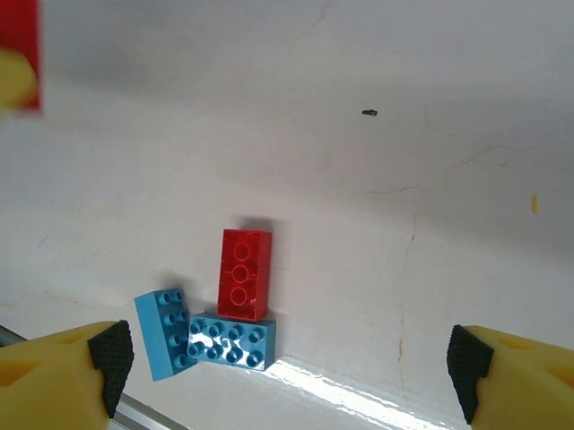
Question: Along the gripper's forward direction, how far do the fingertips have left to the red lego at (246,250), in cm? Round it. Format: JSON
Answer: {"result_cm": 15}

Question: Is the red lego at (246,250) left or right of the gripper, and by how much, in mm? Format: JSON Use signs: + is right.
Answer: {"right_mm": -31}

